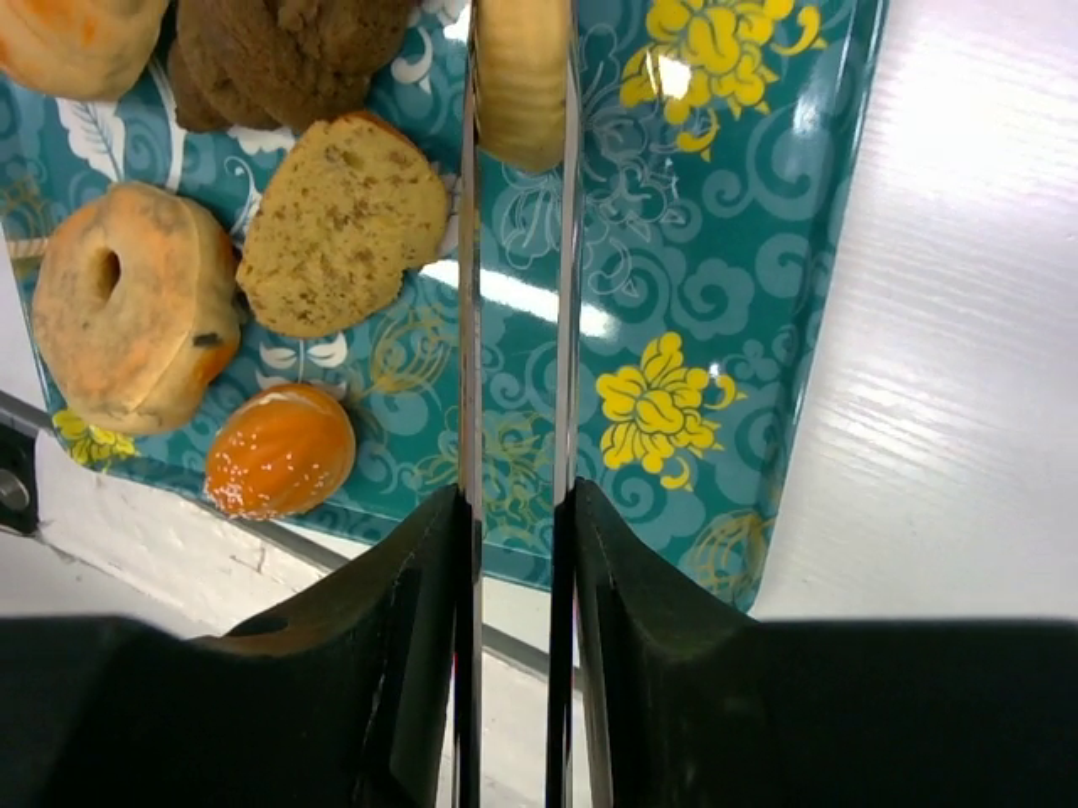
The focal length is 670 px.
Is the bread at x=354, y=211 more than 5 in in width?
no
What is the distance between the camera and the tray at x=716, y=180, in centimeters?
around 22.4 cm
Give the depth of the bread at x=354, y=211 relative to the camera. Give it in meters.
around 0.236 m
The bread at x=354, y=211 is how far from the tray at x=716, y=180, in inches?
around 5.0 in
